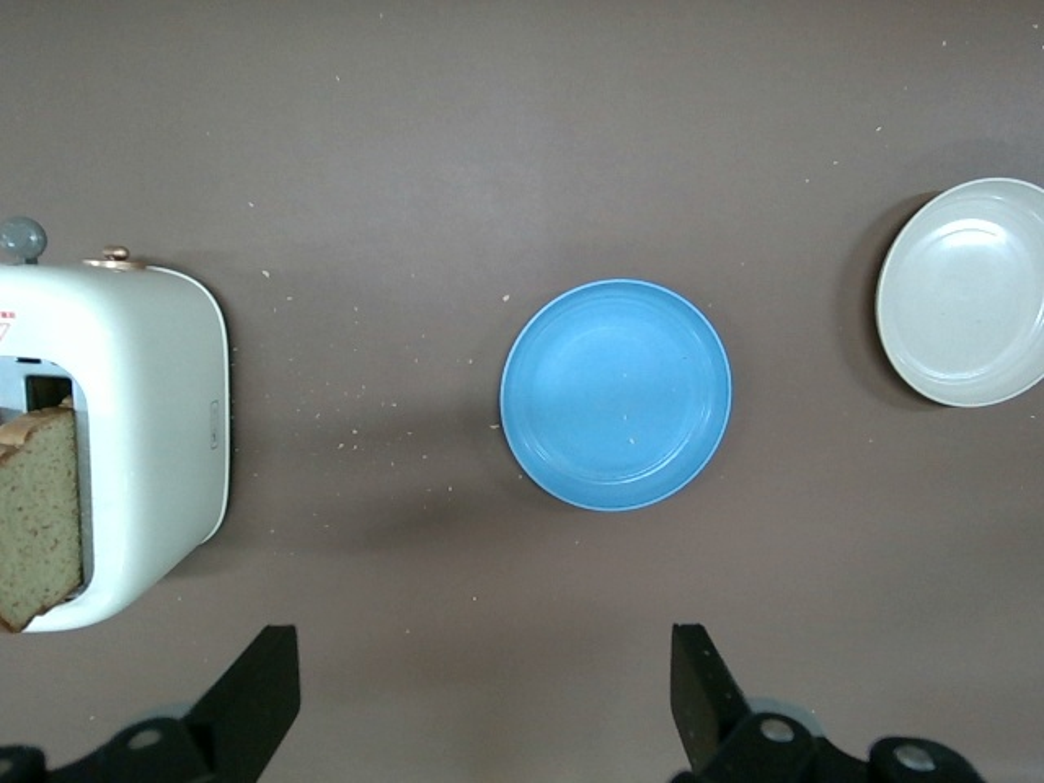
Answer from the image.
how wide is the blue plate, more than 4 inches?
yes

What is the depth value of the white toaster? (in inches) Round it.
14 inches

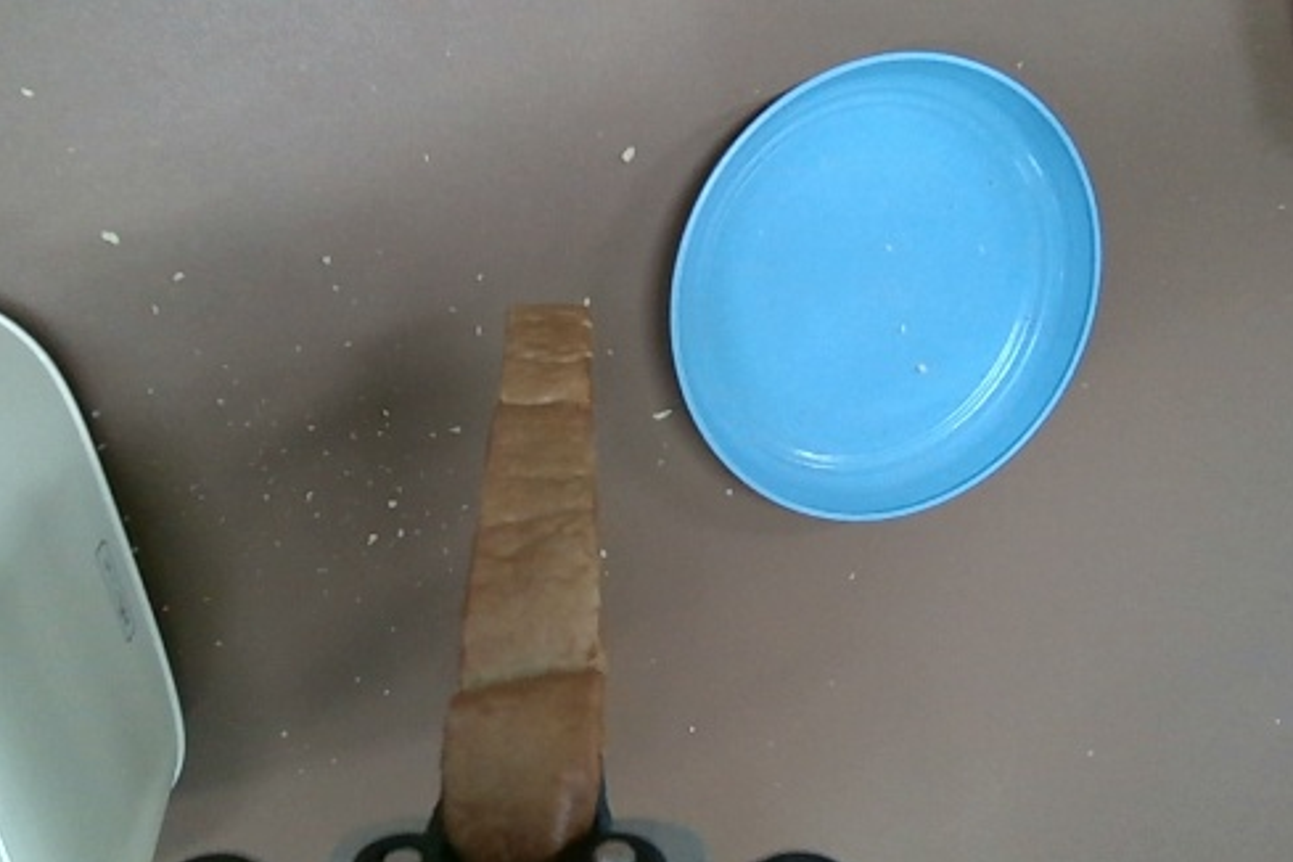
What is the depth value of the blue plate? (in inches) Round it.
18 inches

